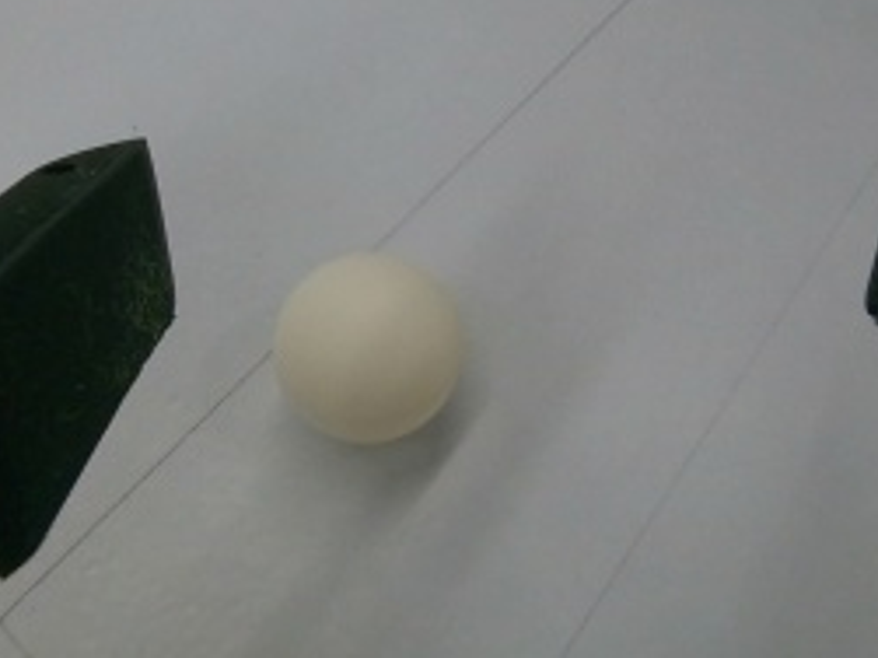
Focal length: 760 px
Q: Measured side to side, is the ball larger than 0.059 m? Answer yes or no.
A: no
